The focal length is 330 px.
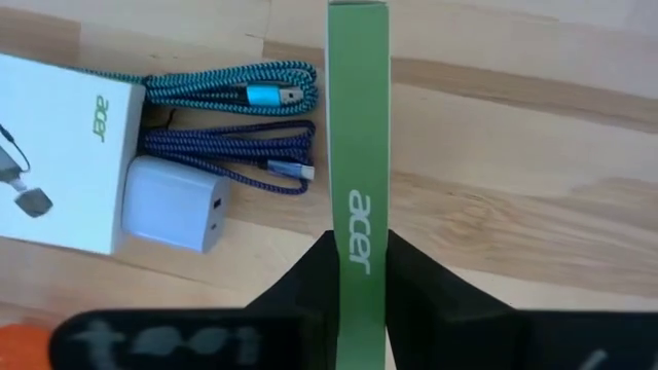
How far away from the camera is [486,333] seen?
4.4cm

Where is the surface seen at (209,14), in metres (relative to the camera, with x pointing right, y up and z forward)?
(-0.067, 0.095, 0.181)

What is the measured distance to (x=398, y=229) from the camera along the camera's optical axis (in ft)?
0.639

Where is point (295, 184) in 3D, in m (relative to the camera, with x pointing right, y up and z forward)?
(-0.021, 0.002, 0.193)

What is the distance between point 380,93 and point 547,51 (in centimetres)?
13.3

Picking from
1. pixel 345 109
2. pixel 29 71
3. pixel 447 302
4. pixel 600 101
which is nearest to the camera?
pixel 447 302

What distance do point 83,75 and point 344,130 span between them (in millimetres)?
130

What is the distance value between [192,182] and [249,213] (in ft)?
0.135

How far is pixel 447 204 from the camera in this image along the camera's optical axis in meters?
0.190

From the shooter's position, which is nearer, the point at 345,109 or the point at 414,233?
the point at 345,109

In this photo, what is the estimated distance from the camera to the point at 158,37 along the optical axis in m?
0.184

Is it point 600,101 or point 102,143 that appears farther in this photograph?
point 600,101

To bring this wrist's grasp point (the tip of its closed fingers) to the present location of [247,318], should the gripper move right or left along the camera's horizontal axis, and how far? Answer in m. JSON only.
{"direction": "left", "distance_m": 0.019}

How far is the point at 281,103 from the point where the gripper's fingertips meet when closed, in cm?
9.5

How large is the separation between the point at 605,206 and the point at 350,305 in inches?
6.75

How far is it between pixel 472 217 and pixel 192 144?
6.25 inches

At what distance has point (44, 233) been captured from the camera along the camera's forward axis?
158 mm

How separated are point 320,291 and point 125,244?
0.190 metres

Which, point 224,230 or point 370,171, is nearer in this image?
point 370,171

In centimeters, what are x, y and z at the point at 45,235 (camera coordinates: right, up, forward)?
(-13.8, -2.3, 15.9)

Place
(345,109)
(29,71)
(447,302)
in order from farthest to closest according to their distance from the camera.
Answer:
(29,71) → (345,109) → (447,302)

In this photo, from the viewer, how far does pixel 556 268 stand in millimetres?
192

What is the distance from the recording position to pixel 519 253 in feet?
0.630

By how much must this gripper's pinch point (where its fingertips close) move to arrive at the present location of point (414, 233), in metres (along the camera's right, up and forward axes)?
(0.039, -0.007, 0.085)

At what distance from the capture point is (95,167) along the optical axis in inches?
6.10

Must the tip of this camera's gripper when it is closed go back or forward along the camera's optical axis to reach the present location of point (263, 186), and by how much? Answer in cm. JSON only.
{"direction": "forward", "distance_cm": 7.0}

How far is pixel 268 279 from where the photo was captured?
20.5 cm
